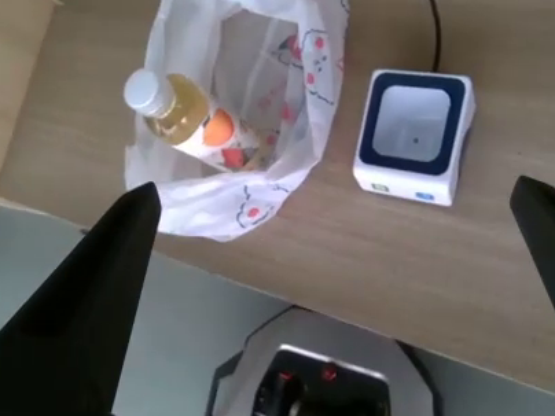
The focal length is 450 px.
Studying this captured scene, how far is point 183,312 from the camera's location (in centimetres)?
138.9

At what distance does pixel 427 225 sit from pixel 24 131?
64.3 cm

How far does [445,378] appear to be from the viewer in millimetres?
1056

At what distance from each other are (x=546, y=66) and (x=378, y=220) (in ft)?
0.73

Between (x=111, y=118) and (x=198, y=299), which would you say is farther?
(x=198, y=299)

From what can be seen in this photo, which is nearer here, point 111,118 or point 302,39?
point 302,39

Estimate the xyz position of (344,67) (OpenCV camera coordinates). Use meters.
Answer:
(0.078, -0.163, 0.523)

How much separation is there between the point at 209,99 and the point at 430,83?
20.9 cm

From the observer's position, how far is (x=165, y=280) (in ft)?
4.72

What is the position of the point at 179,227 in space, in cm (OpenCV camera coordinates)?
(-10.8, 2.1, 50.0)

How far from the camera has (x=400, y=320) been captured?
0.44m

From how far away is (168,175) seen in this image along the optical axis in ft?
1.75

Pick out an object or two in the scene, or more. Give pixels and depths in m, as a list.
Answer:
- bag [219,198]: 0.467 m

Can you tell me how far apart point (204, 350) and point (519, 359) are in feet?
3.53

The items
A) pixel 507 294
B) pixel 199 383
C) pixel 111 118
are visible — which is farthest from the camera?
pixel 199 383

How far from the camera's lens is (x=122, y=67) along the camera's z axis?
26.44 inches

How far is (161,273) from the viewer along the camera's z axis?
1.45m

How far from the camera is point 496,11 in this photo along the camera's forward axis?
462mm
